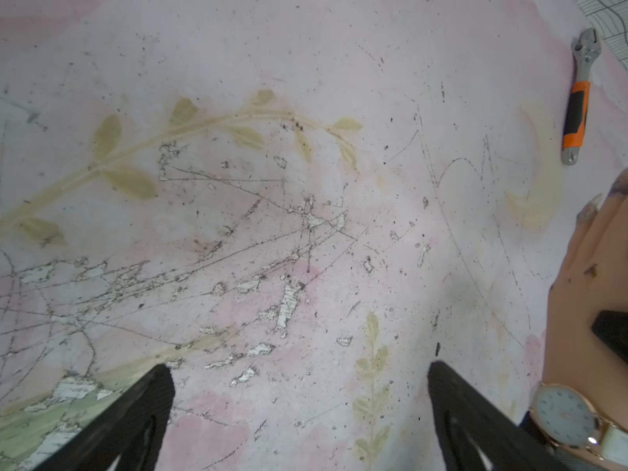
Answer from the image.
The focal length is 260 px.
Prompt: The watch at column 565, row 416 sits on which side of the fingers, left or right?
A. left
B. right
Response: B. right

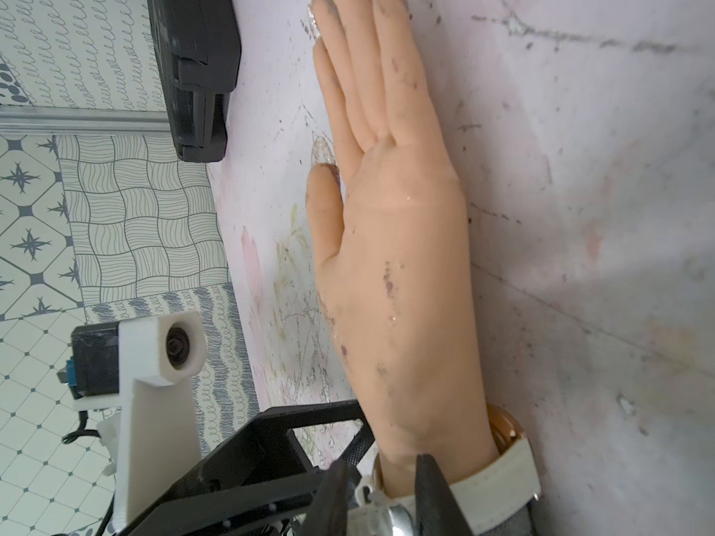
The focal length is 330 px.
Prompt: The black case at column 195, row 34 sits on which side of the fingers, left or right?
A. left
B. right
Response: A. left

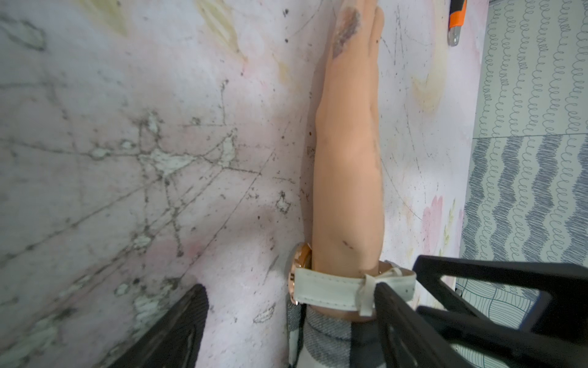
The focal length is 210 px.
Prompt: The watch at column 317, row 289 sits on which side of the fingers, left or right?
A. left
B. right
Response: B. right

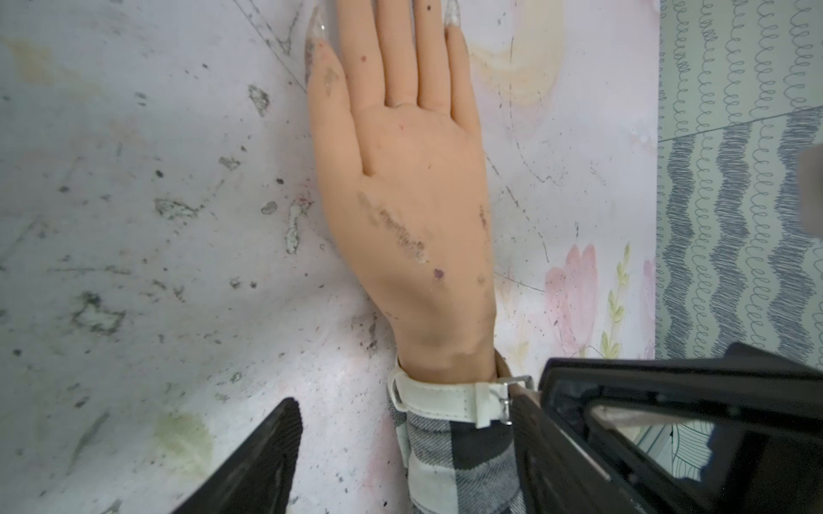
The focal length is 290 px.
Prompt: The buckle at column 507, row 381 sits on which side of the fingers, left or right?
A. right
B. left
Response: A. right

